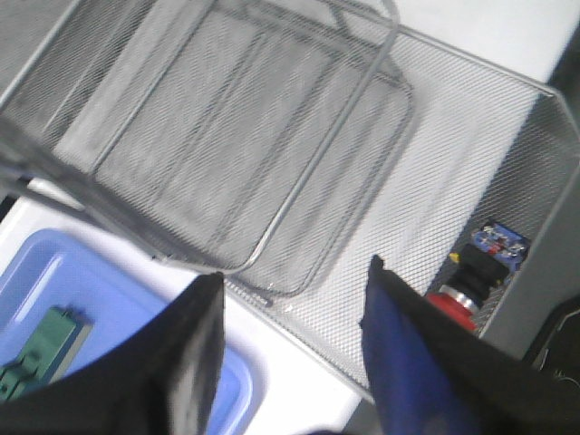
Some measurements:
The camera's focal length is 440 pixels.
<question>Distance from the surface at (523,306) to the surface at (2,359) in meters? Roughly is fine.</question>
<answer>1.06 meters</answer>
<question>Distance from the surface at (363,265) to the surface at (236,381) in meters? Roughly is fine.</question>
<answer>0.17 meters</answer>
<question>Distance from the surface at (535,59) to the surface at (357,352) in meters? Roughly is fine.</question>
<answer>0.35 meters</answer>
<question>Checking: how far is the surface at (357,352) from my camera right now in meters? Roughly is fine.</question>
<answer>0.44 meters</answer>
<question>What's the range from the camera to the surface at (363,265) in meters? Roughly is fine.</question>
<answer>0.46 meters</answer>
